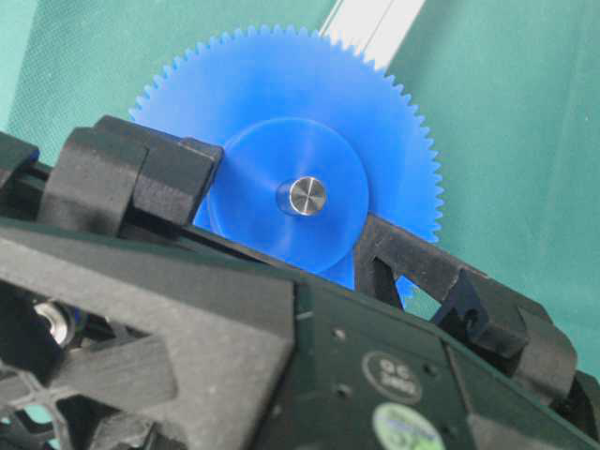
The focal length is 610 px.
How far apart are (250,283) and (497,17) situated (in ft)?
0.738

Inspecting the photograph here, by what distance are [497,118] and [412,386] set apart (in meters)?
0.213

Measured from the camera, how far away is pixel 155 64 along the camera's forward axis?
24.3 cm

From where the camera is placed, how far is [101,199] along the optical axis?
0.118m

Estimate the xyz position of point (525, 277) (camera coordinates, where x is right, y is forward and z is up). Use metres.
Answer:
(0.105, 0.278, -0.020)

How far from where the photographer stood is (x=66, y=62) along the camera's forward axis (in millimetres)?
242

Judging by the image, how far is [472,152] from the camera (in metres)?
0.275

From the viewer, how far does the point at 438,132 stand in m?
0.269

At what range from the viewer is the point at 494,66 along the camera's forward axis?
0.276 meters

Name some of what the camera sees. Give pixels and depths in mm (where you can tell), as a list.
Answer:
- silver shaft [307,196]: 172 mm
- blue gear [300,151]

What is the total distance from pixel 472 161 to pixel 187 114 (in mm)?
150

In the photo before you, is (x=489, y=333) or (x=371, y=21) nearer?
(x=489, y=333)

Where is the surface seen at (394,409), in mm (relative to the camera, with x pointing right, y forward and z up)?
(14, 86, -25)

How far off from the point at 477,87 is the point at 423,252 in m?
0.141

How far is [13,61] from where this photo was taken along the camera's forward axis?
0.240 metres

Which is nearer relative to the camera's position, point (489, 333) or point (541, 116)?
point (489, 333)

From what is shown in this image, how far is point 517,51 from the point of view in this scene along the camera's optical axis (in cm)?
27.7

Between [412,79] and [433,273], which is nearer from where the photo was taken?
[433,273]
